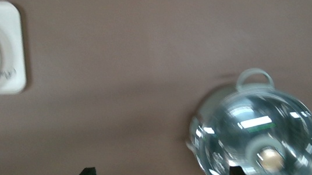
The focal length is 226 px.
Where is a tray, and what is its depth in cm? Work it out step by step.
Pixel: (9, 29)
Edges: (8, 2), (8, 94)
Size in the image = 94 - 2 = 92 px
Physical size: about 22.7 cm
Distance from the camera = focal length * physical size / size in the image = 226 * 22.7 / 92 = 55.8 cm
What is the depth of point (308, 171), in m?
0.448
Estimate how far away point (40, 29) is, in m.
0.558
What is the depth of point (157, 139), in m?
0.581
